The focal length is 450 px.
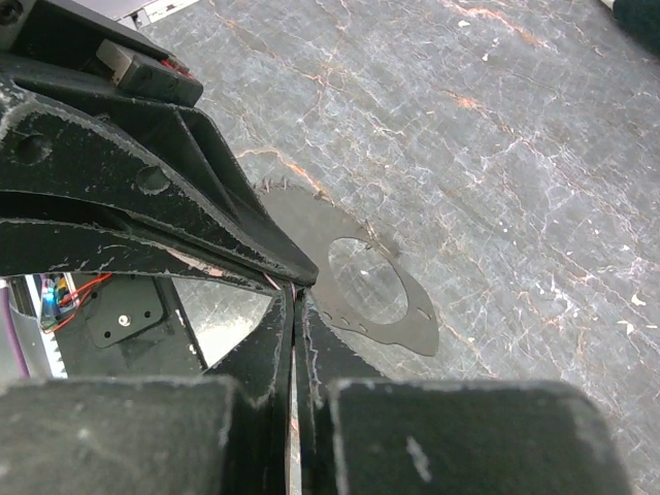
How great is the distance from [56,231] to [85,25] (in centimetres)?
5.6

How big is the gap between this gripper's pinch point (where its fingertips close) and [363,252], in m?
0.263

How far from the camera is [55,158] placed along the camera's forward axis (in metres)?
0.091

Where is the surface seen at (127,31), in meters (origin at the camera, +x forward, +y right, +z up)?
(0.131, -0.062, 0.066)

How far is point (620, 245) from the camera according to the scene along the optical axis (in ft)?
1.316

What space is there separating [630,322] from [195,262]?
0.383 m

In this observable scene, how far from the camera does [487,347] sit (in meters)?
0.380

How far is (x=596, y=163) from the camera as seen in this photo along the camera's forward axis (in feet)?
1.391

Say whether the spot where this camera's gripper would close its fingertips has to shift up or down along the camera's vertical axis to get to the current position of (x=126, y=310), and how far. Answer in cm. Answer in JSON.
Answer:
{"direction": "down", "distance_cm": 4.0}

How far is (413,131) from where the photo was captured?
1.447ft

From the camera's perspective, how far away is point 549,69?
17.89 inches

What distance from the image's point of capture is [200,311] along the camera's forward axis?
39.7cm

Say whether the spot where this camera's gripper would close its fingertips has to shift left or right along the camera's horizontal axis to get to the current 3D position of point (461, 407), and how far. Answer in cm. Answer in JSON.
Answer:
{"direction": "right", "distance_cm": 2.1}

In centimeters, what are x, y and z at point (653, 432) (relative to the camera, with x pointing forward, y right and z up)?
(35.9, 24.9, -14.3)

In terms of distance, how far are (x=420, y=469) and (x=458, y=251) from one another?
0.391m

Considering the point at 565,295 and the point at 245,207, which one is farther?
the point at 565,295

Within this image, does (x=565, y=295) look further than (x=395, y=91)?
No

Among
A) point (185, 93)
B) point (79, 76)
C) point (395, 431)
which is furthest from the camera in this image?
point (185, 93)

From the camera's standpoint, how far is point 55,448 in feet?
0.094

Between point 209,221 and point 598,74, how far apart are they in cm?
46.4

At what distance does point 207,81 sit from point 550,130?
34.6 cm

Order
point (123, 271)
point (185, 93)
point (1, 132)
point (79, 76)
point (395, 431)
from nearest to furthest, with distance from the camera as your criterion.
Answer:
point (395, 431) < point (1, 132) < point (79, 76) < point (123, 271) < point (185, 93)

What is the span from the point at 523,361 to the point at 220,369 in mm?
352

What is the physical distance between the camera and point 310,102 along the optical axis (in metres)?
0.455

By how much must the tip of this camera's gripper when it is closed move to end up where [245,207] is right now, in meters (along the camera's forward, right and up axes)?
(0.024, -0.021, 0.033)

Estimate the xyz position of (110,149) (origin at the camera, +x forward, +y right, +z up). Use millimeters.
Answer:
(101, -51, 23)
